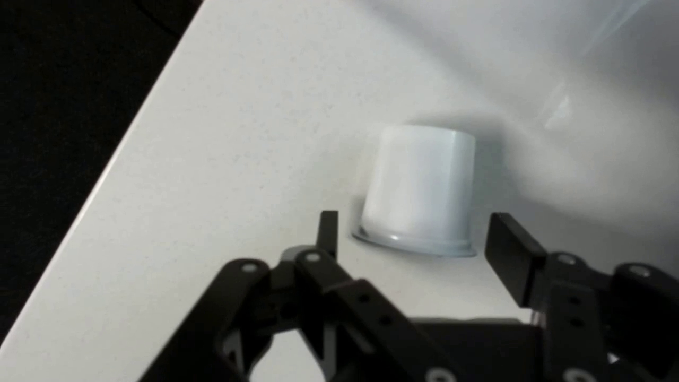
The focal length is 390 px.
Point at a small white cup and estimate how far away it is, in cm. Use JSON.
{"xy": [414, 220], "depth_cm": 14.7}
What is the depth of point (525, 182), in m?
0.189
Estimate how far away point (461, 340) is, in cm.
9.0
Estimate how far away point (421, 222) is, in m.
0.146
